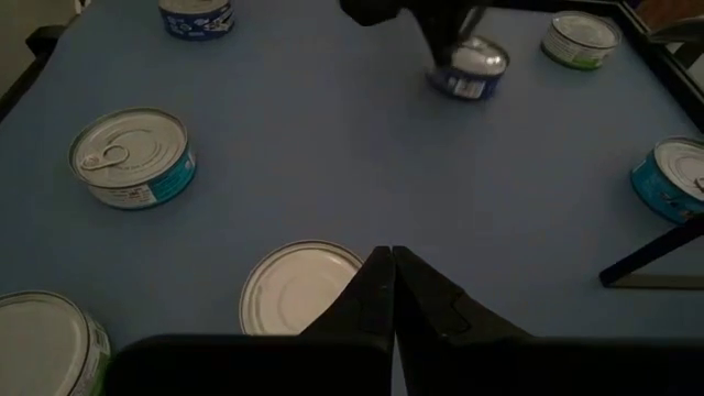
please estimate depth for point (92, 235)
(1) 0.266 m (2) 0.534 m
(1)
What depth would a depth sensor at the camera report for point (642, 113)?
(1) 0.236 m (2) 0.414 m
(2)
Where along the depth axis is point (198, 50), counting from the camera?
(1) 0.411 m (2) 0.601 m (3) 1.285 m (4) 0.879 m
(1)
How far is point (272, 158) from point (198, 50)?
(1) 0.089 m (2) 0.191 m
(2)
Is point (395, 183) farther from the camera than point (507, 77), or is it the other way around?
(1) point (395, 183) (2) point (507, 77)
(2)
